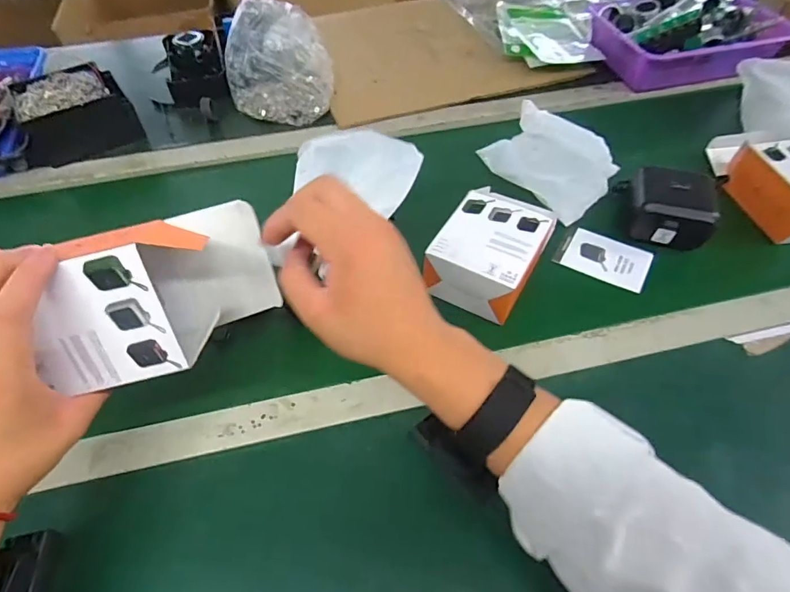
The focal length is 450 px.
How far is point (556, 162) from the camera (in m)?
0.561
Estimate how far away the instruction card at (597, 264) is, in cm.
53.9
